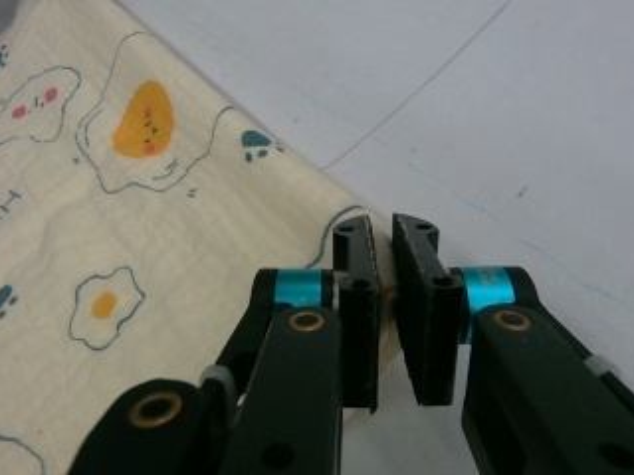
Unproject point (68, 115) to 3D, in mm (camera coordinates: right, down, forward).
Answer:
(-118, -58, 210)

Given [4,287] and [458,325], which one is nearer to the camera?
[458,325]

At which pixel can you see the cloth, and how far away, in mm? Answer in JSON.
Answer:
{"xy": [117, 226], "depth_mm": 166}

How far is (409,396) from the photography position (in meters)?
0.110

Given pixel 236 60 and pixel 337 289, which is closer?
pixel 337 289

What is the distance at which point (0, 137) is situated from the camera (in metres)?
0.220

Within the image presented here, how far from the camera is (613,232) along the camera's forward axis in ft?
0.369

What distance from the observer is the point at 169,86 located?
18.5 centimetres

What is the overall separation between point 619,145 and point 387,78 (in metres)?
0.081

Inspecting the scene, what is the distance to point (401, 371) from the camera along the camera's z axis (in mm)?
97

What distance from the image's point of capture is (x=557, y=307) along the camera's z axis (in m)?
0.108

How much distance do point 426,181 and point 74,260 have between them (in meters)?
0.132

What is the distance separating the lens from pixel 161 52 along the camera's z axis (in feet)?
0.656

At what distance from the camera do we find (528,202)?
124 millimetres

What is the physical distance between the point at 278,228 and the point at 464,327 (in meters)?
0.068

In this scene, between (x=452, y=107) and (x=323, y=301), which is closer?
(x=323, y=301)

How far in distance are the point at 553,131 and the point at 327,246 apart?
81mm

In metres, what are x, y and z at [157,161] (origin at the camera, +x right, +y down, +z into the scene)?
(-0.063, -0.030, 0.174)
